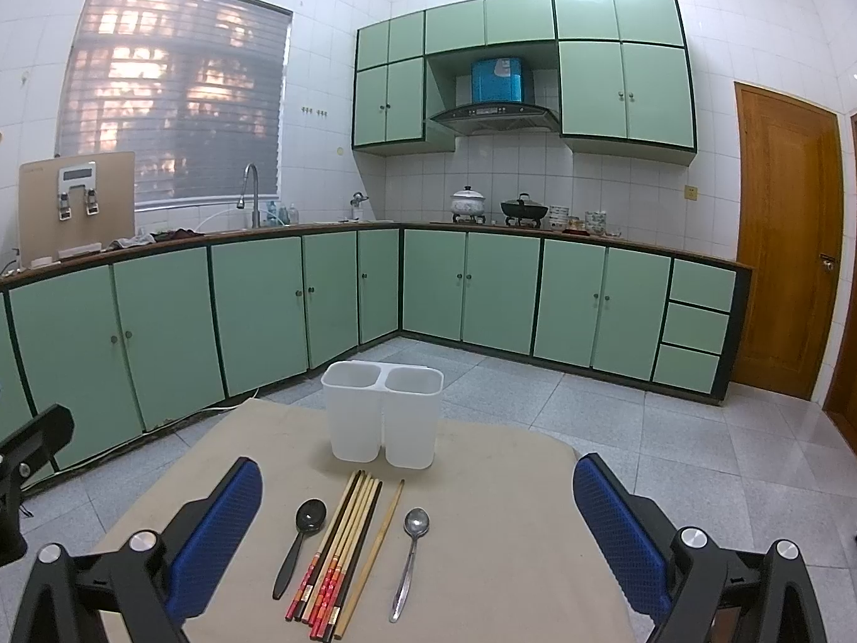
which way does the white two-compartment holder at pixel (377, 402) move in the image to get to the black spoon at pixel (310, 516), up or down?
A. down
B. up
A. down
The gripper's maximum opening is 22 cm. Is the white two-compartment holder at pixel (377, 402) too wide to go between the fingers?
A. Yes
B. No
B. No
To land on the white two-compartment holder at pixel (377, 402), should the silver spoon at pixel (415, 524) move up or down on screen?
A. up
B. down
A. up
